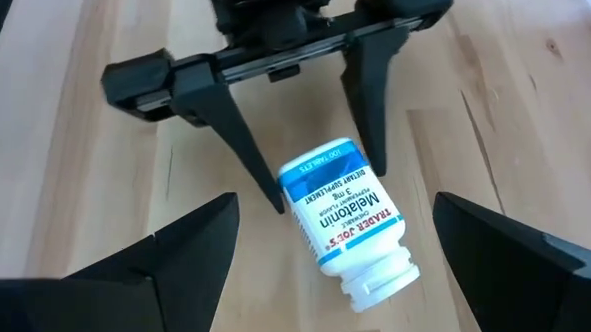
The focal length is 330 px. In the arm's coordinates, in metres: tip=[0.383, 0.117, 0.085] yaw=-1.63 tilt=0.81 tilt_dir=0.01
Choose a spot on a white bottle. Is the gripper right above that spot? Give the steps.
White bottle: at (349, 218)
Where the gripper would land: (342, 245)
Offset right in the picture ≈ 0.003 m
Offset up in the picture ≈ 0.013 m
Picture right, in the arm's axes = (cos(yaw), sin(yaw)) = (cos(-1.63), sin(-1.63)) = (-0.059, -0.998)
Picture up, in the arm's axes = (-sin(yaw), cos(yaw)) = (0.998, -0.059)
Move = offset right × picture right + offset up × picture up = 0.003 × (-0.059, -0.998) + 0.013 × (0.998, -0.059) = (0.013, -0.004) m
New position = tip + move = (0.383, 0.117) + (0.013, -0.004) = (0.396, 0.113) m
Length of the move = √(0.013² + (-0.004)²) = 0.014 m
Lined up (within 0.02 m)? 0.014 < 0.02, so yes
